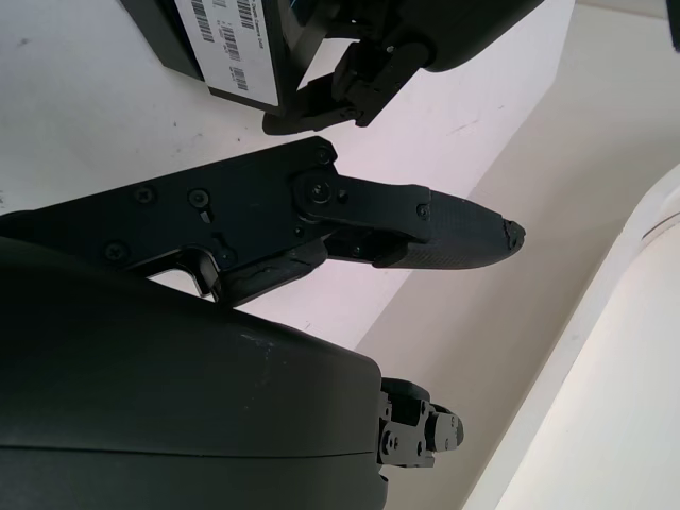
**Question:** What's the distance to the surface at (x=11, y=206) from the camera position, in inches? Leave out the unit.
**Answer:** 7.5

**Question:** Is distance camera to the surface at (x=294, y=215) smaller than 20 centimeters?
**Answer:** yes

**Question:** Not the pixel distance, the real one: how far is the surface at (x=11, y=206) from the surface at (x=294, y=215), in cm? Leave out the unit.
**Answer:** 18.4

